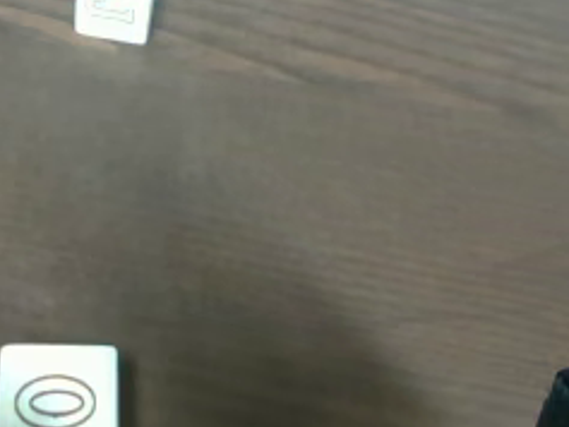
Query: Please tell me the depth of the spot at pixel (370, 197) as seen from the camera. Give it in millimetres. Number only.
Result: 289
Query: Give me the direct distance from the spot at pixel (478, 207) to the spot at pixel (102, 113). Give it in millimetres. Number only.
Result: 142
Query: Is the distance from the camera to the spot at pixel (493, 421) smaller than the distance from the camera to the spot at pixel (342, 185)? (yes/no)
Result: yes
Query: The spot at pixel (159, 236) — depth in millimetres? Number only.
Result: 257
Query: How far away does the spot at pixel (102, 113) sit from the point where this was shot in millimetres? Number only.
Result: 282
